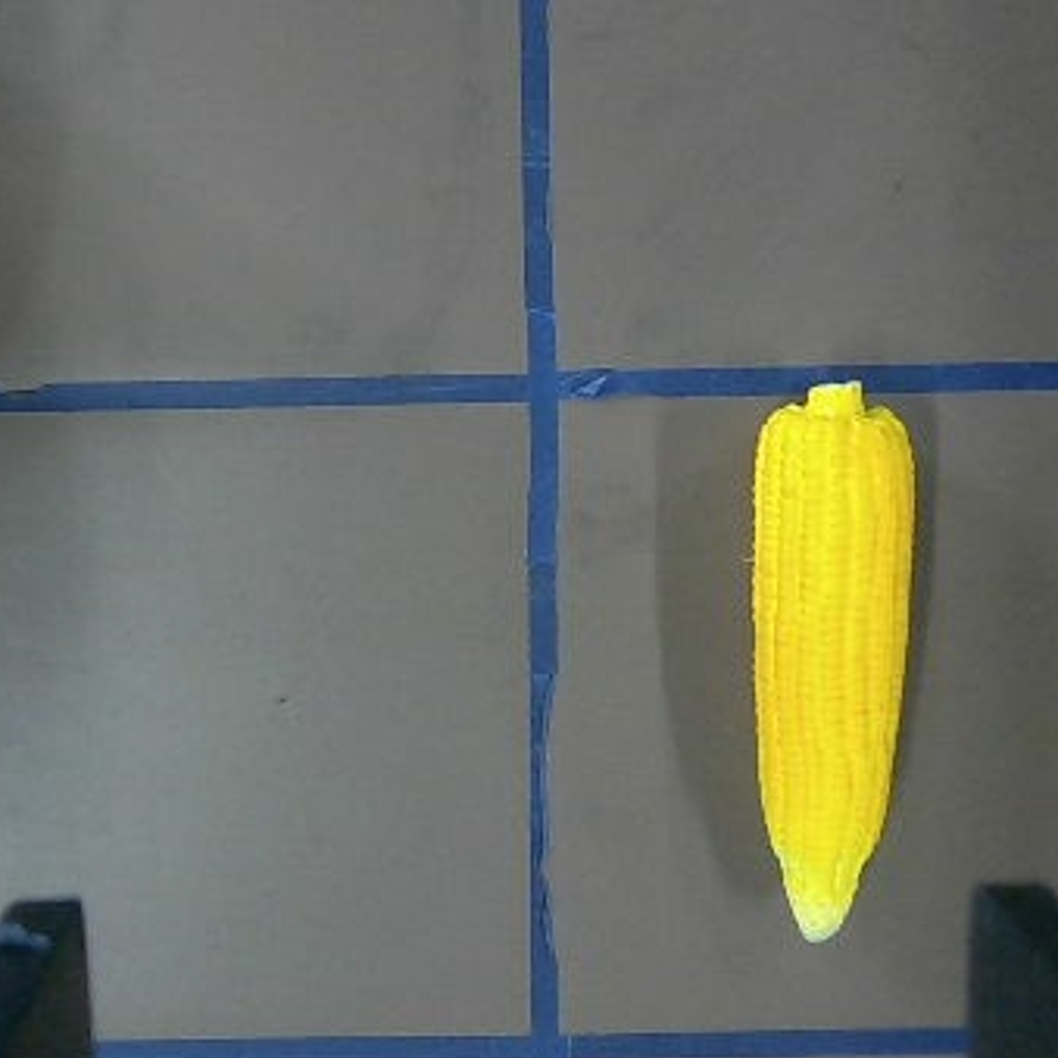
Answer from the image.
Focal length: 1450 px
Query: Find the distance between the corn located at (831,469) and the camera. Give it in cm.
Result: About 45.9 centimeters.
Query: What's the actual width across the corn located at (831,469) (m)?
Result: That'd be about 0.047 meters.
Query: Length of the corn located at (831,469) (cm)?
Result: Looks like 18.6 centimeters.
